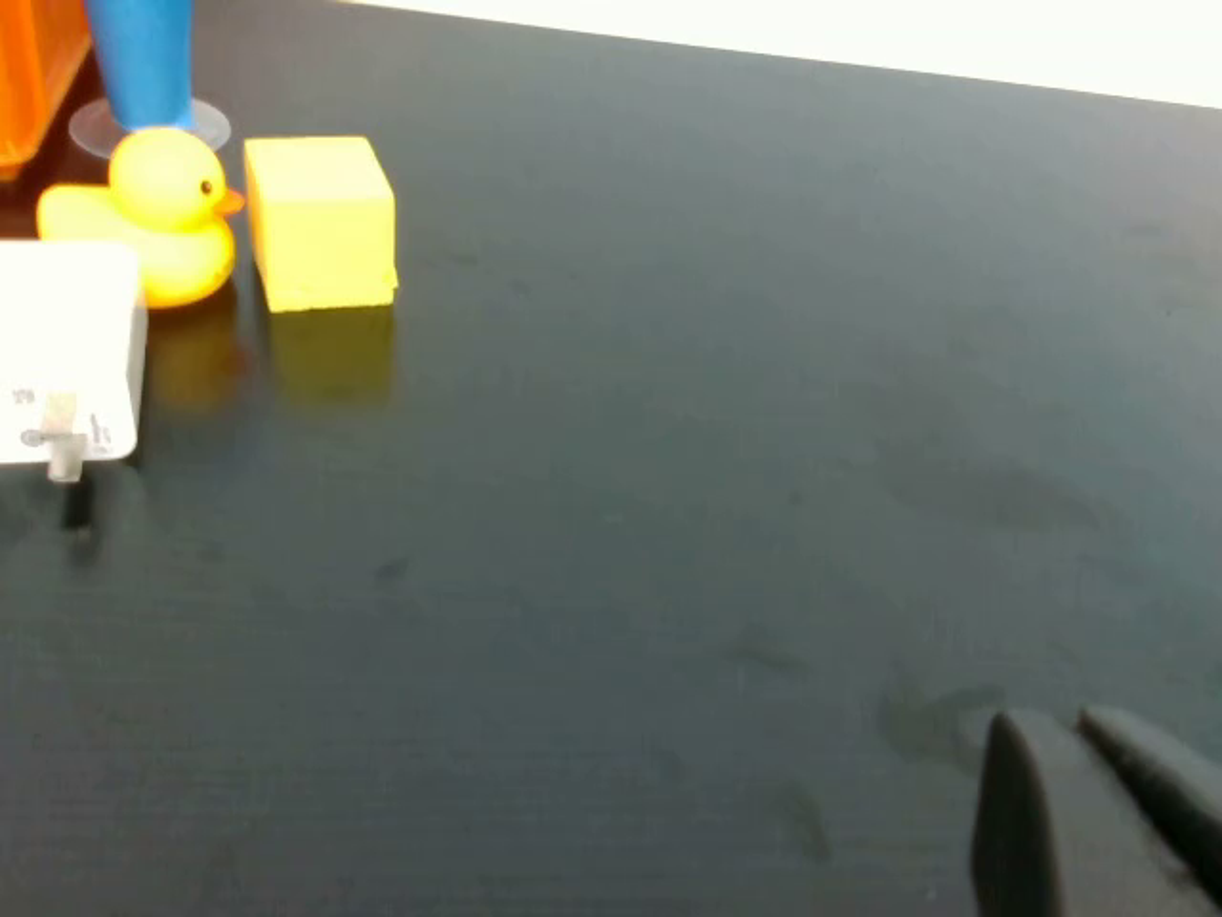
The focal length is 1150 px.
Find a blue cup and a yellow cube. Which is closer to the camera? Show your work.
Blue cup: at (144, 65), depth ≈ 38.4 cm
Yellow cube: at (321, 220), depth ≈ 33.0 cm
Depths: 33.0 < 38.4
Closer to the camera: yellow cube
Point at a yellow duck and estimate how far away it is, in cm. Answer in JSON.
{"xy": [165, 220], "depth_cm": 32.2}
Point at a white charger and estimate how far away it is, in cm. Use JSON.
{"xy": [67, 373], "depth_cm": 27.0}
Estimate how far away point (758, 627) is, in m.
0.276
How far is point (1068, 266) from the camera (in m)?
0.448
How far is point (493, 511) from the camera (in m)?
0.294
